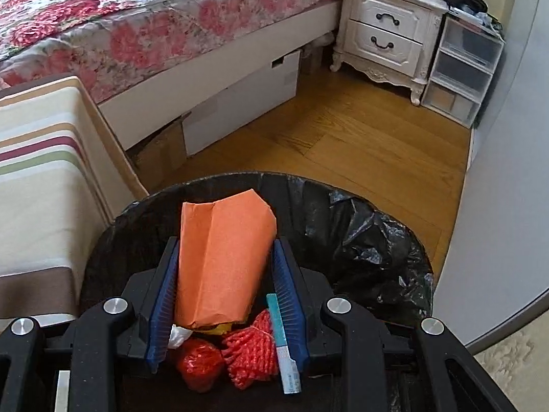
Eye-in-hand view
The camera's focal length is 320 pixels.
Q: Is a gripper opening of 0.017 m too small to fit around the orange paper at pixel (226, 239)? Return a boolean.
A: True
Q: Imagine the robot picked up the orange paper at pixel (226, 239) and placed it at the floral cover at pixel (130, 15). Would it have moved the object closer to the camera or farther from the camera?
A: farther
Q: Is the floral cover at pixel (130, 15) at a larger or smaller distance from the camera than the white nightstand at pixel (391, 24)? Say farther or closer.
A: closer
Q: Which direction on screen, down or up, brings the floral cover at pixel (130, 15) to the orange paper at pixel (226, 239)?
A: down
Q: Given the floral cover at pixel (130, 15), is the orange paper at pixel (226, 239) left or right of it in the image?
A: right
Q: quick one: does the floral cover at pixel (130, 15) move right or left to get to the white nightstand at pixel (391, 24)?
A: right
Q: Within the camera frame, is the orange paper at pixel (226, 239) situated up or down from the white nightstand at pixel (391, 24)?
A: down
